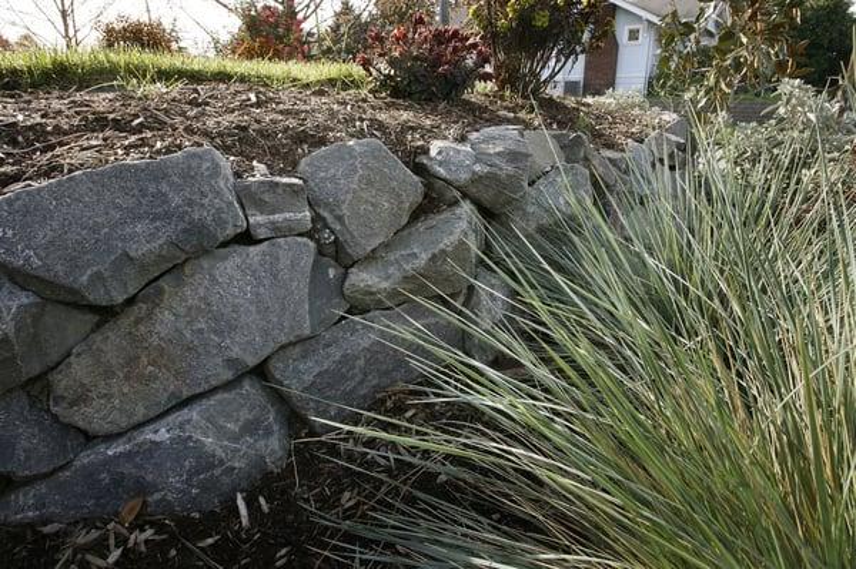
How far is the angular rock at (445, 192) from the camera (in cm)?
204.1
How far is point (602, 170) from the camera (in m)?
2.844
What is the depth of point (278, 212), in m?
1.608
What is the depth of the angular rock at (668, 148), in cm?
353.7
